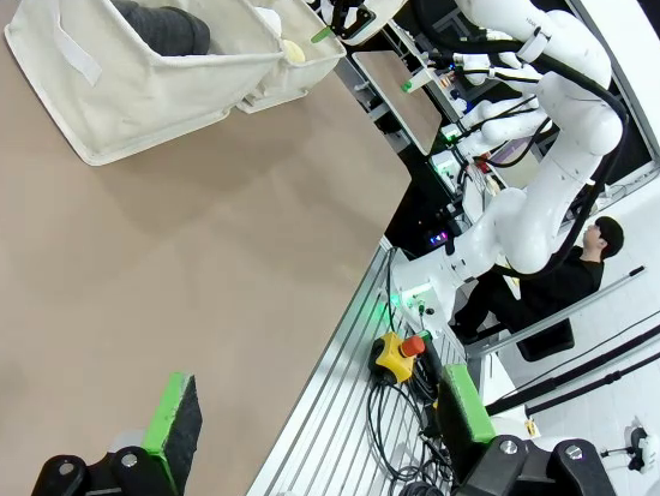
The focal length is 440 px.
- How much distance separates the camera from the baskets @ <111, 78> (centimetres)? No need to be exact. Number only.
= 33
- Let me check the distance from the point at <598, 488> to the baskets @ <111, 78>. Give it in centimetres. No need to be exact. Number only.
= 41
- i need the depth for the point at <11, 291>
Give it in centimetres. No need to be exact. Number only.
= 26
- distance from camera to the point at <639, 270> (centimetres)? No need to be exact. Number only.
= 102
